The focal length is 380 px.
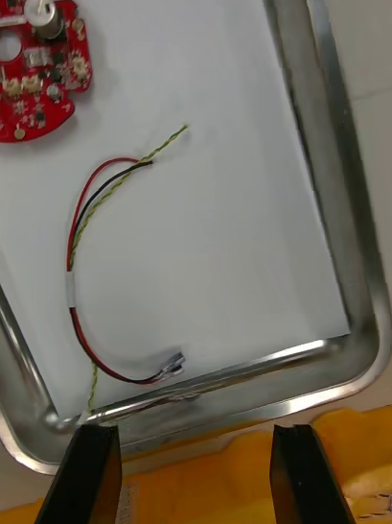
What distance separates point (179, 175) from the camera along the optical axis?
0.233 m

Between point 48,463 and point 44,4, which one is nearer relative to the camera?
point 44,4

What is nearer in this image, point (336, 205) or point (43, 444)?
point (336, 205)

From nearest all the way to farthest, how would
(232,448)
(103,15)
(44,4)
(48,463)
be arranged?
(44,4) → (103,15) → (48,463) → (232,448)

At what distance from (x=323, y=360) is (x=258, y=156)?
0.143 m

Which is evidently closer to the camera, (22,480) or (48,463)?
(48,463)

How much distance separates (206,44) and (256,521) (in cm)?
27.6

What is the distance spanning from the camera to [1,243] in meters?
0.239

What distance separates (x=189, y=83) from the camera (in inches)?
8.70

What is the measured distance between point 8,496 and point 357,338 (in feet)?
0.920

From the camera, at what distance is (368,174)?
239 millimetres

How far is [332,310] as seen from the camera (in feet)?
0.845

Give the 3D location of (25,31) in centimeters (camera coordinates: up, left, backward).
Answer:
(12.8, 9.5, -20.5)

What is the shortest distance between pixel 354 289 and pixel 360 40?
0.152m

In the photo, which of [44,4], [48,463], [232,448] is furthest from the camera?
[232,448]

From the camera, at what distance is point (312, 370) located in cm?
25.5

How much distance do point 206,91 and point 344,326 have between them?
0.584 ft

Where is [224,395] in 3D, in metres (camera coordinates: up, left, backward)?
(-0.091, -0.019, -0.261)

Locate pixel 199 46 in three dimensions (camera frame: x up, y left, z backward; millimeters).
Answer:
(126, -2, -216)

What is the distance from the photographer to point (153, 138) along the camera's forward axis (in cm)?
22.7

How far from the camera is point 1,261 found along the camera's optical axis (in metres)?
0.242

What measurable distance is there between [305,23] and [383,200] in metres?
0.119

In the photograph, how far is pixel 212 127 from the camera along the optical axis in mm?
227
